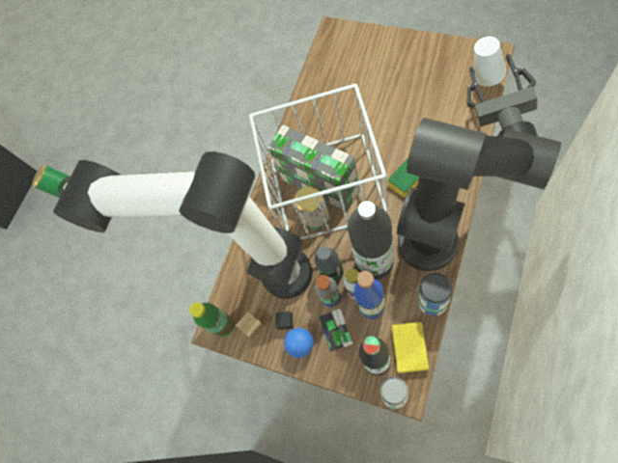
Q: Estimate depth: the bottle at (372, 239). Answer in centimeters.
A: 97.4
Q: Estimate depth: the can at (435, 293). Answer in centimeters.
A: 103.9
Q: Estimate depth: the point at (238, 237). Answer in centimeters.
A: 92.3
Q: Estimate depth: the point at (71, 207). Answer in centimeters.
A: 89.1
Q: Estimate depth: the point at (340, 107). Answer in centimeters.
A: 139.3
Q: Estimate depth: the point at (242, 65). Answer in centimeters.
A: 269.9
